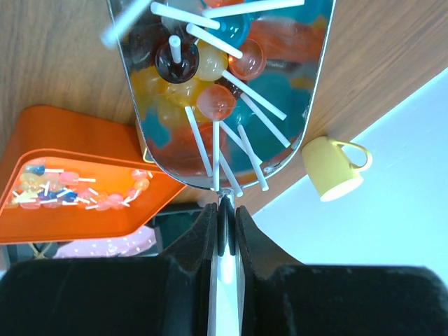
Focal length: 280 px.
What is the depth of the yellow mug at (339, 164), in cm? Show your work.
Physical size ~ 10.8 cm
Opposite edges: (325, 136), (352, 190)
Size in pixels = sqrt((352 - 325)**2 + (190 - 136)**2) = 60 px
Depth = focal length * physical size / size in pixels = 280 * 10.8 / 60 = 50.4 cm
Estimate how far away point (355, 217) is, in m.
0.58
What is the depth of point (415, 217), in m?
0.50
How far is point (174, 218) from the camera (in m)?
0.52
